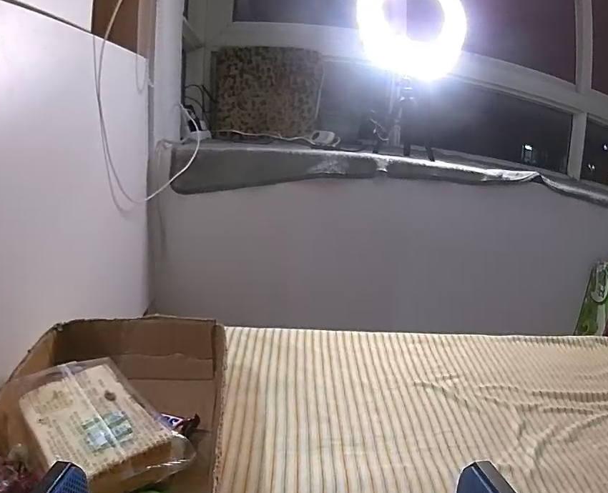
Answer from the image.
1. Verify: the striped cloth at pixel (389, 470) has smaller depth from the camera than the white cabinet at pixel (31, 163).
Yes.
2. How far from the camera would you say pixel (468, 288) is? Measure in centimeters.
Its depth is about 97.5 cm.
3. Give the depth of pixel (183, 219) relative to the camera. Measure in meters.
Roughly 0.880 m.
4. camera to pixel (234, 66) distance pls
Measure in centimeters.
The depth is 144.7 cm.
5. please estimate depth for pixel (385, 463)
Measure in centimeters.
The camera is 30.1 cm from pixel (385, 463).
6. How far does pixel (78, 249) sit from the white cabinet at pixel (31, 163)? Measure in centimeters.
Estimated: 16.5 cm.
